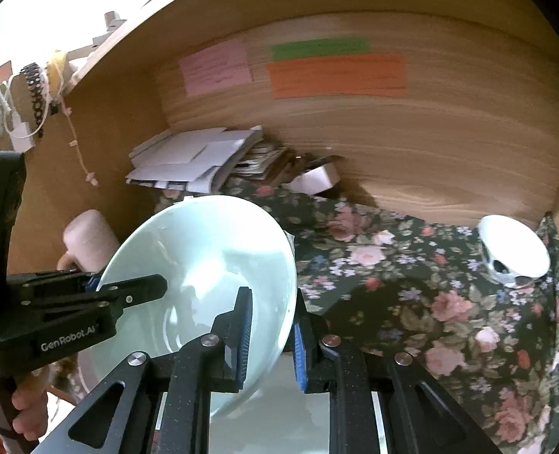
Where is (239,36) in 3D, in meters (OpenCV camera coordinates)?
(-0.058, -0.307, 0.286)

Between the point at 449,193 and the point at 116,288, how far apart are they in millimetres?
435

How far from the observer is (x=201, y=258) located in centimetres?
17.3

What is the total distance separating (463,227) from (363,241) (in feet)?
0.637

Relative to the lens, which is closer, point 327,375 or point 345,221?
point 327,375

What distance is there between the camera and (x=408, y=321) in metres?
0.225

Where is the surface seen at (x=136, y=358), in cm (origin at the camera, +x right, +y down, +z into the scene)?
(-4.9, 4.5, 6.1)

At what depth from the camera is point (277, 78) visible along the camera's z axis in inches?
12.54

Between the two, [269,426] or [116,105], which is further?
[116,105]

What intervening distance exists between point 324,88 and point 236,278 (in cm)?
29.7

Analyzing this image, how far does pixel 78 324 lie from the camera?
0.072m

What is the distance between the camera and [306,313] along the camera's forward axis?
0.095 metres

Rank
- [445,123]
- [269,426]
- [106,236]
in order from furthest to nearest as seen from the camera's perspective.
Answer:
[106,236], [445,123], [269,426]

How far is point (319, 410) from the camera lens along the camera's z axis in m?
0.165

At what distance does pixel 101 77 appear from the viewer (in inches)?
10.65

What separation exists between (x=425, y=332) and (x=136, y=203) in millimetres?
510

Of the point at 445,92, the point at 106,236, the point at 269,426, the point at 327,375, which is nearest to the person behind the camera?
the point at 327,375

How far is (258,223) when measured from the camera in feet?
0.460

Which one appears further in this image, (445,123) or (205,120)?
(205,120)

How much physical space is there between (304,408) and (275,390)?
3.4 centimetres

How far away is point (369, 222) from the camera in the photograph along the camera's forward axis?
0.342 m

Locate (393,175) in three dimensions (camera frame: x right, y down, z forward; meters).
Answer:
(0.182, -0.083, 0.343)

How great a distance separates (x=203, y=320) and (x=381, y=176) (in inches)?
13.10
